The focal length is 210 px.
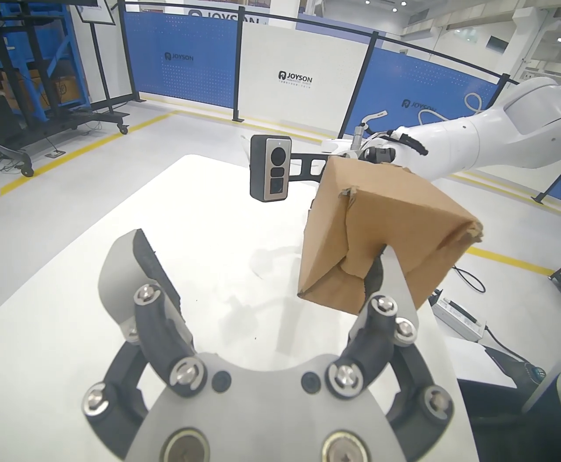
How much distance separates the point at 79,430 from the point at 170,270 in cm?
19.4

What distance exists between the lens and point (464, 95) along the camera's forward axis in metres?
2.085

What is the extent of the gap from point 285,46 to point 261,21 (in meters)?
0.386

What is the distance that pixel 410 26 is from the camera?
3187 mm

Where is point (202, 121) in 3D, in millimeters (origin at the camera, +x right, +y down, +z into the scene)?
(-829, -1441, 2608)

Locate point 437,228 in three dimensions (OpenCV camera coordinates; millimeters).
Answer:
(87, -3, 104)

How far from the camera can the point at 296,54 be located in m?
2.215

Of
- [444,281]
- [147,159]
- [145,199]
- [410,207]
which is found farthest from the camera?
[147,159]

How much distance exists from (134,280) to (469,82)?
10.969 feet

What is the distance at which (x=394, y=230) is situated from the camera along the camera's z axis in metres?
0.109

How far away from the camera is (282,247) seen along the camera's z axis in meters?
0.387

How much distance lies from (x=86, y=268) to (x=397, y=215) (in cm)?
37.4

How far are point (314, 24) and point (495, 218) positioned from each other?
271.0cm

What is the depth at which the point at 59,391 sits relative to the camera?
184 millimetres

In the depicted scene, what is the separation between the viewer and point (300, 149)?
241.0cm

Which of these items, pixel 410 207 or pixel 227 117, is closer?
pixel 410 207

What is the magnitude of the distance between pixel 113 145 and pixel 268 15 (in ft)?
6.862

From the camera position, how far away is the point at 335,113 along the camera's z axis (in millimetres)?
2527

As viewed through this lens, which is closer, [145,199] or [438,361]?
[438,361]

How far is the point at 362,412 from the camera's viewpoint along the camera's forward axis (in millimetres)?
51

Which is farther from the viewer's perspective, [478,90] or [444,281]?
[478,90]

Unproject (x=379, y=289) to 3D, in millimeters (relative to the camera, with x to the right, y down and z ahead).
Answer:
(47, 23, 87)

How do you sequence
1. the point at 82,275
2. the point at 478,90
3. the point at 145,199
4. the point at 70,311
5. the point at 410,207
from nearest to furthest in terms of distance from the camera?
the point at 410,207, the point at 70,311, the point at 82,275, the point at 145,199, the point at 478,90
